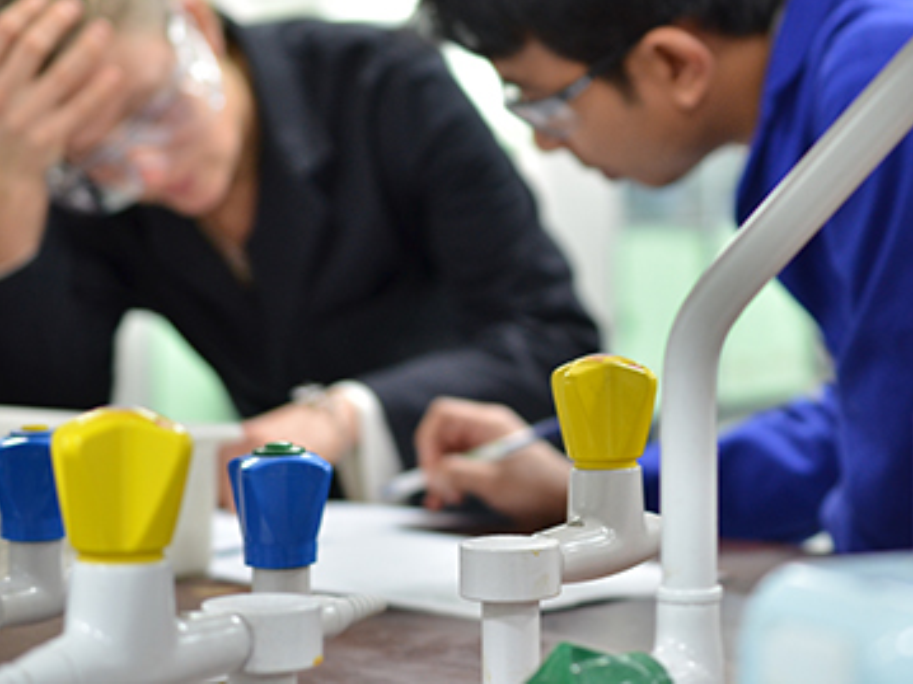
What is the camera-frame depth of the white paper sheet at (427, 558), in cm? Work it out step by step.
Edge pixels: (210, 524), (654, 595)
Actual span across the view ≈ 24.5 cm
Apparent span = √((654 − 210)² + (595 − 524)²) = 450 px
Focal length ≈ 3080 px
Depth = focal length × actual span / apparent span = 3080 × 24.5 / 450 = 167.7 cm
